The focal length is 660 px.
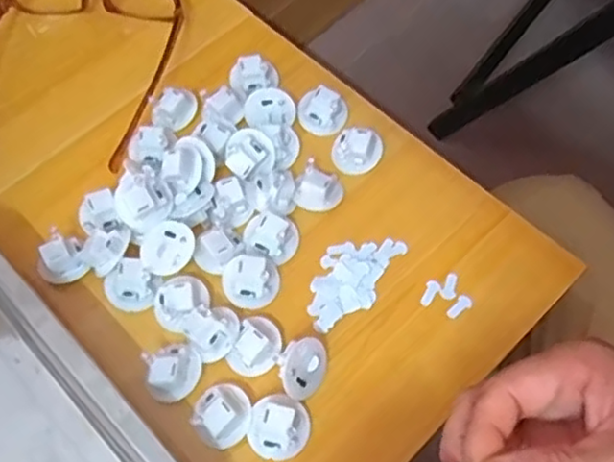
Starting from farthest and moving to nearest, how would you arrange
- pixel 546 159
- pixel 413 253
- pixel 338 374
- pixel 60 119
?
1. pixel 546 159
2. pixel 60 119
3. pixel 413 253
4. pixel 338 374

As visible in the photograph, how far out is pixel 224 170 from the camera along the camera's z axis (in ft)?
1.348

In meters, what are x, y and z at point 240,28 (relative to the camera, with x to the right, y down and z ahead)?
(-0.048, -0.147, 0.482)

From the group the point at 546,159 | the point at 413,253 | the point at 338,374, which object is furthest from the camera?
the point at 546,159

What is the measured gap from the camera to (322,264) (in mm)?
393

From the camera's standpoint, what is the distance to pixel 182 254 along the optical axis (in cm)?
37.8

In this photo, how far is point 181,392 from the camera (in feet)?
1.158

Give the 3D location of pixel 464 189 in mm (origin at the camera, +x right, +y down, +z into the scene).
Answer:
(99, -26, 412)

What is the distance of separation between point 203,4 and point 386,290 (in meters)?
0.267

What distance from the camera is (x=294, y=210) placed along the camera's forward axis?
40.6cm

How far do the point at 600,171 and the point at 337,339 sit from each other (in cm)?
80.6

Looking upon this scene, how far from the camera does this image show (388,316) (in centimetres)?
37.4

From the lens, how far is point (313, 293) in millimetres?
384

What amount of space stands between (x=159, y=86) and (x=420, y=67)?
3.000 ft

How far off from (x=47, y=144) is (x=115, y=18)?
11.2cm

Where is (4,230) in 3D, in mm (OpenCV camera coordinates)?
(-190, -1, 415)

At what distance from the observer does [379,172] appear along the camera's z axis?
42.1 cm

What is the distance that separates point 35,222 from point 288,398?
20.2 centimetres

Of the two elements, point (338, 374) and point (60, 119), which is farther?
point (60, 119)

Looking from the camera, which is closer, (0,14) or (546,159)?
(0,14)

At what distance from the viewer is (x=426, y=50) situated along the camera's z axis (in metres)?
1.270

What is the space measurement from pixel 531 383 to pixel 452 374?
85 mm

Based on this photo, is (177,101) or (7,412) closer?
(7,412)
